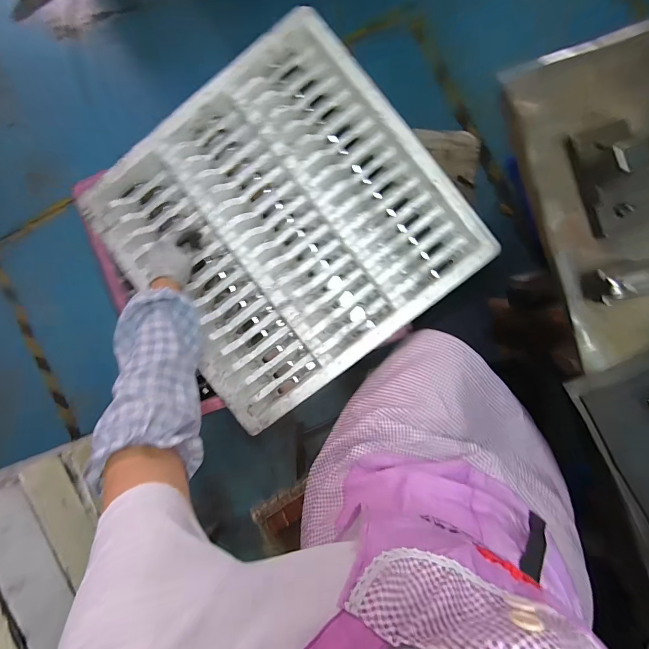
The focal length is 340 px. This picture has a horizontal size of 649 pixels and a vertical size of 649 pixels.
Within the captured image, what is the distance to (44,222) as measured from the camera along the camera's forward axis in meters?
1.171

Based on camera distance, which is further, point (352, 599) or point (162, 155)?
point (162, 155)

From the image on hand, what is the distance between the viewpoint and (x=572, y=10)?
3.245 feet

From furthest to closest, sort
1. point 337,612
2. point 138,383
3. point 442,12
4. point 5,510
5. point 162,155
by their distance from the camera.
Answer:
point 442,12 → point 162,155 → point 5,510 → point 138,383 → point 337,612

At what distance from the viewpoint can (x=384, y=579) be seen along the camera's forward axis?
25.2 centimetres

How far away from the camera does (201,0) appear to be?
1.147 metres

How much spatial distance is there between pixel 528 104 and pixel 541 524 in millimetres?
510

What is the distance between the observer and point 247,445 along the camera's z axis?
1.185m

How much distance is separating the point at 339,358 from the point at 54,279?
1230 millimetres

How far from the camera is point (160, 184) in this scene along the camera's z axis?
62.4cm

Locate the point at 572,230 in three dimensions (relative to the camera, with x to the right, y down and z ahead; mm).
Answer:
(310, -119, 445)

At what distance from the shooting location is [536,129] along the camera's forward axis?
0.441 metres

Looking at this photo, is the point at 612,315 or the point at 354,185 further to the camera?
the point at 354,185

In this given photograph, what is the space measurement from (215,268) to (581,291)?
586 millimetres

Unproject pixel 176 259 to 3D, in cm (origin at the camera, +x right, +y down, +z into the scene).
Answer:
(-23.6, -10.3, 52.1)

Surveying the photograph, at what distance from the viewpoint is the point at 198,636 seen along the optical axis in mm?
185

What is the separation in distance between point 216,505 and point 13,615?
29.03 inches

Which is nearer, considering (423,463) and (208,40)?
(423,463)

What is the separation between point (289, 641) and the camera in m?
0.202

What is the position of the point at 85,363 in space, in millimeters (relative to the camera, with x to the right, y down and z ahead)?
(-974, 158, 1325)

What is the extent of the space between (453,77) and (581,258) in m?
1.050

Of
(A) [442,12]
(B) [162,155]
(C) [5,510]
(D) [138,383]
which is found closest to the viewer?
(D) [138,383]

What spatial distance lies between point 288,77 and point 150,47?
1.049 meters
